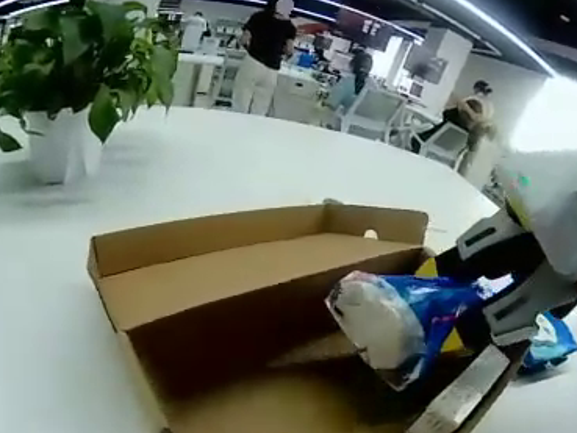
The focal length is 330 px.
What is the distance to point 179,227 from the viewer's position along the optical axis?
0.32 metres

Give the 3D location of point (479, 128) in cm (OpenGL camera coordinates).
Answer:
(157.2, 83.8, -243.4)

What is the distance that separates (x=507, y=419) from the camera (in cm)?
23.8

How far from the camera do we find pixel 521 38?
11.053 ft

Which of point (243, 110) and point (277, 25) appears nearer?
point (277, 25)

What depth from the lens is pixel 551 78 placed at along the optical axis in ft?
11.66

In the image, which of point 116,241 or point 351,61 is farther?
point 351,61

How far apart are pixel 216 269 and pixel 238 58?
2766 mm

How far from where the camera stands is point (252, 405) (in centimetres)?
22.0

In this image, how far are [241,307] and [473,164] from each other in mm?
3893

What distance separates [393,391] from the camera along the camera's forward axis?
0.827 ft

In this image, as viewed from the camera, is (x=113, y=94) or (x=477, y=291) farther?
(x=113, y=94)

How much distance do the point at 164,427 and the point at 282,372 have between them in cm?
14.8

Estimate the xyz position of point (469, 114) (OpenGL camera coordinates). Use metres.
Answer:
(1.429, 0.920, -2.351)

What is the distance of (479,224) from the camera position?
221mm

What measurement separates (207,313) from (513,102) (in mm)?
5584

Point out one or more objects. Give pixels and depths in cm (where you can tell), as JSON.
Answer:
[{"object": "open cardboard shoe box", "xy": [238, 293], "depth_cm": 20.5}, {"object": "small carton", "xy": [457, 396], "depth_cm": 18.6}, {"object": "potted green plant", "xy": [71, 71]}]

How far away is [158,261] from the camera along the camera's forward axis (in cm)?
31.1
